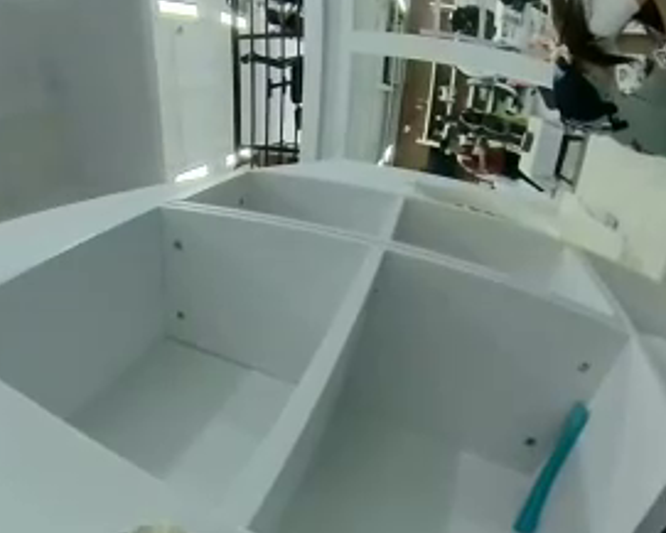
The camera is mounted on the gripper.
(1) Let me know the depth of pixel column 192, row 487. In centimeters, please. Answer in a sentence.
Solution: Pixel column 192, row 487 has a depth from the camera of 35.7 centimeters.
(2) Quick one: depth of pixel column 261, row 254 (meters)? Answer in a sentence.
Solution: The distance between the lens and pixel column 261, row 254 is 0.501 meters.
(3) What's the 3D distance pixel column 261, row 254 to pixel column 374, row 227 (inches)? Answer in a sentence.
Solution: The direct distance between pixel column 261, row 254 and pixel column 374, row 227 works out to 11.6 inches.
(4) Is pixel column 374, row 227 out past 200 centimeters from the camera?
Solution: nope
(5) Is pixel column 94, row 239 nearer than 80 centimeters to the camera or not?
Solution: yep
